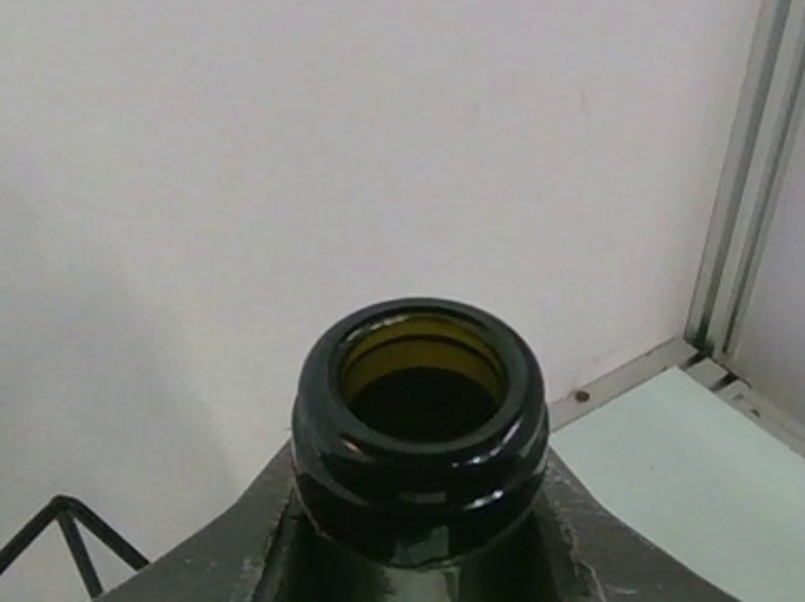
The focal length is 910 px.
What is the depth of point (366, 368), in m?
0.111
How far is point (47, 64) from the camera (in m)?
0.320
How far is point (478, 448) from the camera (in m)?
0.097
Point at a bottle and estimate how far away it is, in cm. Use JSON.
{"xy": [419, 412], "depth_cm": 11.7}
